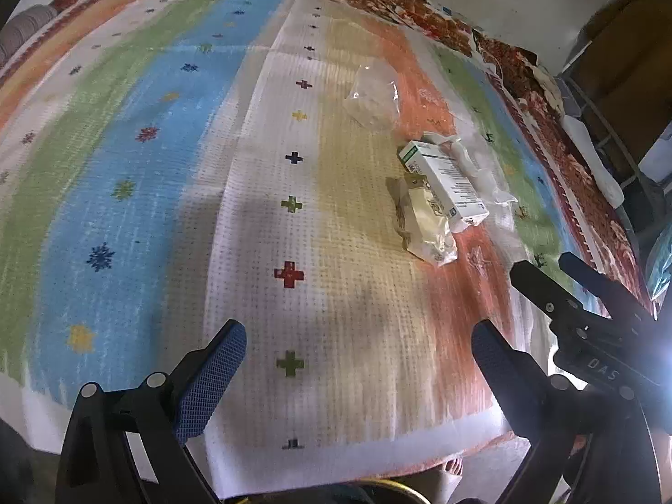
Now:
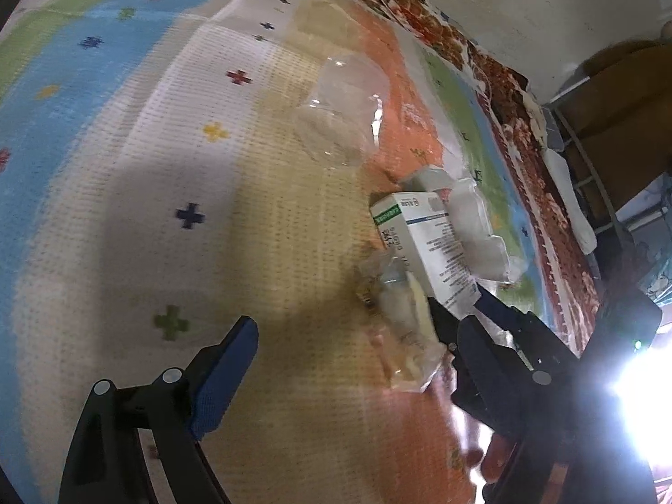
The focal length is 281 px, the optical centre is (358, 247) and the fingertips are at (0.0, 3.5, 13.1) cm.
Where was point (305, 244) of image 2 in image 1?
[364, 172]
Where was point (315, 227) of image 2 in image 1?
[369, 164]
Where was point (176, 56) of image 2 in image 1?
[259, 75]
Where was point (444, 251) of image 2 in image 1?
[453, 177]
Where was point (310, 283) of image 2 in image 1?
[370, 191]
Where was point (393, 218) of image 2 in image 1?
[414, 155]
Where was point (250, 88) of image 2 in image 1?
[313, 90]
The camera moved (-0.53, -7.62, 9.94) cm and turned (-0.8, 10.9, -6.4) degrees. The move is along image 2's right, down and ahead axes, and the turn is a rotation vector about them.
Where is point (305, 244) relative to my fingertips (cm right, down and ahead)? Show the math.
Match in image 1: (364, 172)
Lens distortion: small
Without the rotation = (364, 172) rotated by (0.8, -10.9, 6.4) degrees = (319, 165)
Parallax in y = 165 − 244 = -79 px
Pixels from centre = 165 − 247 = -82 px
Depth = (focal length × move down − pixels from centre × move ahead) / parallax = (281 × (-7.62) − (-82) × 9.94) / (-79) = (-2141.22 − (-815.08)) / (-79) = -1326.14 / (-79) = 16.8 cm
Right of the camera = (x − centre x) × depth / focal length = (305 − 358) × 16.8 / 281 = -3.2 cm
Down from the camera = (y − centre y) × depth / focal length = (244 − 247) × 16.8 / 281 = -0.2 cm
From the fingertips = (right, down, depth) − fingertips = (-3.2, -0.2, 16.8) − (0.0, 3.5, 13.1) = (-3.2, -3.7, 3.7) cm
Would closing now pinch that exact spot? no
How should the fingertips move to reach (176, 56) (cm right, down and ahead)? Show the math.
Match in image 1: (259, 75)
Lens distortion: too large to triangulate
Depth by eye ≈ 14.0 cm
Right of the camera ≈ -13.6 cm
Down from the camera ≈ -14.3 cm
From the fingertips = (right, down, depth) − fingertips = (-13.6, -14.3, 14.0) − (0.0, 3.5, 13.1) = (-13.6, -17.8, 0.9) cm
Would closing now pinch that exact spot? no
